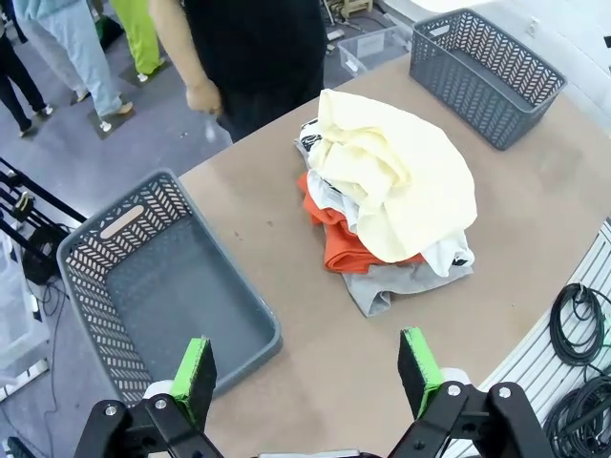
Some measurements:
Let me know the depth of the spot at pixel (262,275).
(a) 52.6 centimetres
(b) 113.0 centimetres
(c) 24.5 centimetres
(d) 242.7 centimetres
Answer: (a)
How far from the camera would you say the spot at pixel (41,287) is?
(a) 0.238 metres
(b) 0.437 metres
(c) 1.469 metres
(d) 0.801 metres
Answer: (c)
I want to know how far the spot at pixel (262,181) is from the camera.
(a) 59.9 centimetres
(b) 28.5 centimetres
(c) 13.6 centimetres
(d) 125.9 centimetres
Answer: (a)
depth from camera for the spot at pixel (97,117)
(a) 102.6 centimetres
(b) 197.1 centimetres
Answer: (b)
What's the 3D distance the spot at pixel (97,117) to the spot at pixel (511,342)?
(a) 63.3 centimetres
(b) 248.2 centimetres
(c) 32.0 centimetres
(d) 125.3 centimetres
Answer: (b)
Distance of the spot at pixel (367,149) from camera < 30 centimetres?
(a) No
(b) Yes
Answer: (a)
